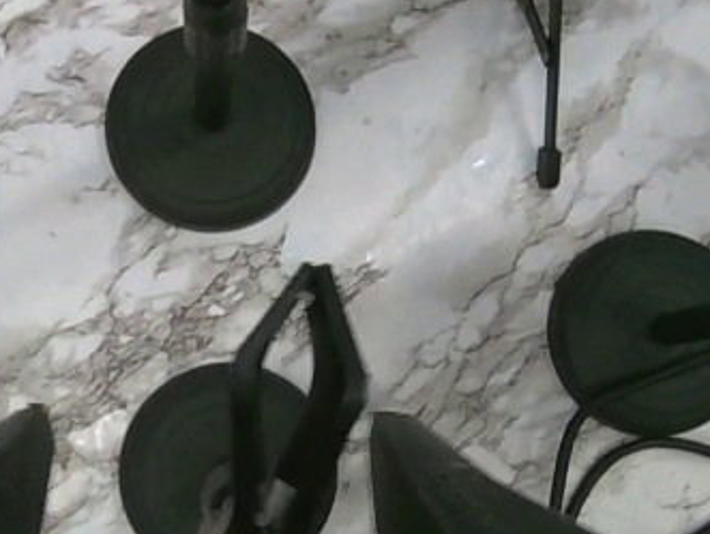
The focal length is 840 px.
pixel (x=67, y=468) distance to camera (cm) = 10.6
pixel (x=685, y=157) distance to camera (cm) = 49.4
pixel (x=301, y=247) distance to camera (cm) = 44.4
